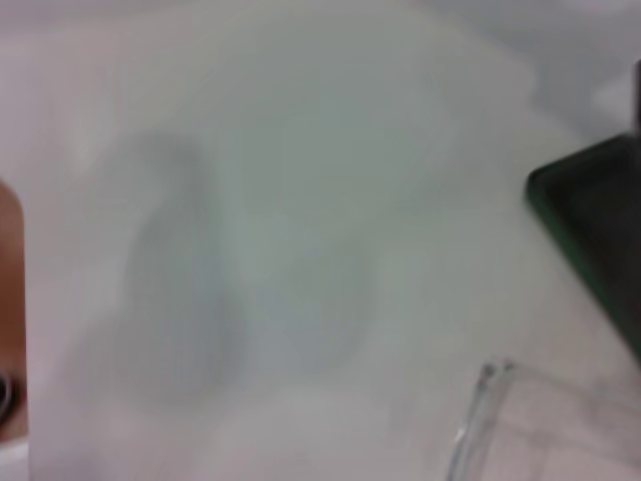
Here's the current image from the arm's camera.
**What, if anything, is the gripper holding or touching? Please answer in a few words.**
Nothing that can be seen.

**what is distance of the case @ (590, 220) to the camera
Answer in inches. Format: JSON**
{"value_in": 12.2}

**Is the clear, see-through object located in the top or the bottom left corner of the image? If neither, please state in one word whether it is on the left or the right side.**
Right

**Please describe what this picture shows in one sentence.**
The picture is a blurry view of a pale, whitish surface with soft shadows, with a dark green-edged object and a clear, see-through object at the right and a brown shape at the left edge.

